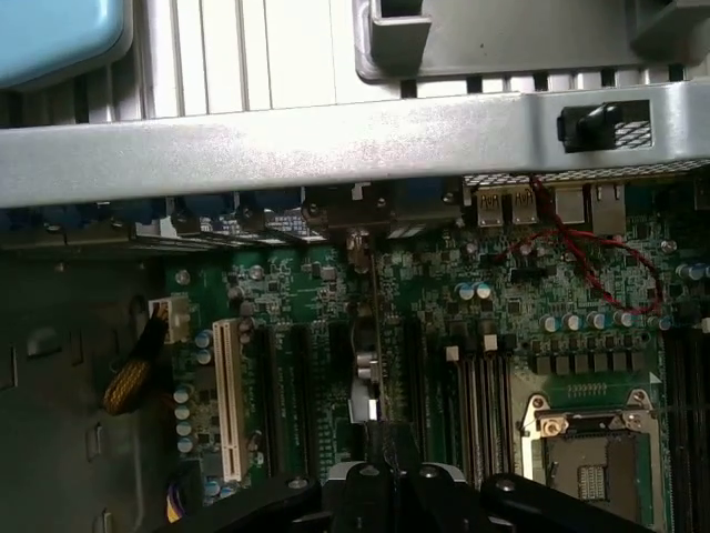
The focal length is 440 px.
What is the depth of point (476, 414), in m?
0.240
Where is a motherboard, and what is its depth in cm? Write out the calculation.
Location: (467, 330)
Opposite edges: (175, 380), (701, 354)
Size in the image = sqrt((701 - 175)**2 + (380 - 354)**2) = 527 px
True size ~ 29.3 cm
Depth = focal length * true size / size in the image = 440 * 29.3 / 527 = 24.5 cm
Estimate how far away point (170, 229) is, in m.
0.158
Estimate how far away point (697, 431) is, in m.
0.238
